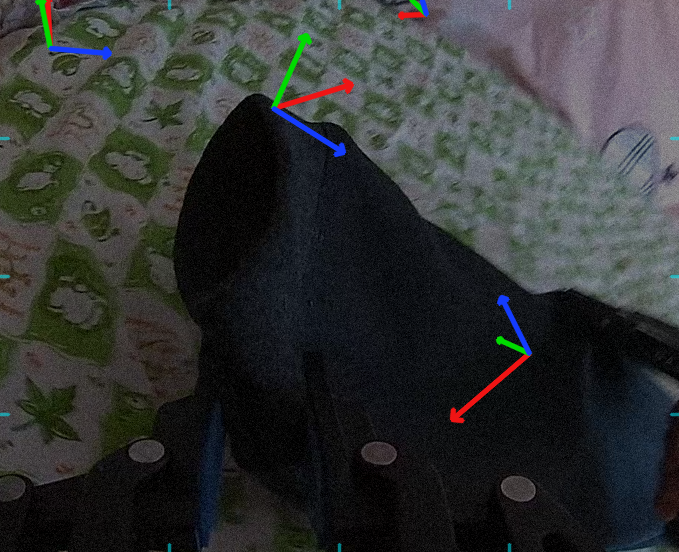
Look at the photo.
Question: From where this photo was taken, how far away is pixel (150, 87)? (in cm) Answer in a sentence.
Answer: Its depth is about 25 cm.

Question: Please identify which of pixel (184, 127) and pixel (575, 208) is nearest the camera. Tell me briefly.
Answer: Looks like pixel (184, 127).

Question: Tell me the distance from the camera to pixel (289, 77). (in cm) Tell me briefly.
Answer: Roughly 34 cm.

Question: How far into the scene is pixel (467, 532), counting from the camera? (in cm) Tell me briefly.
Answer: Close to 7 cm.

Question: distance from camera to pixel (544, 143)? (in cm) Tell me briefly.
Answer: Roughly 54 cm.

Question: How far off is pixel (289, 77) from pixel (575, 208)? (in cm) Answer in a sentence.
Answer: It comes to 40 cm.

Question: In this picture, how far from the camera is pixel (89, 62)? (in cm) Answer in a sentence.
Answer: I'd say 23 cm.

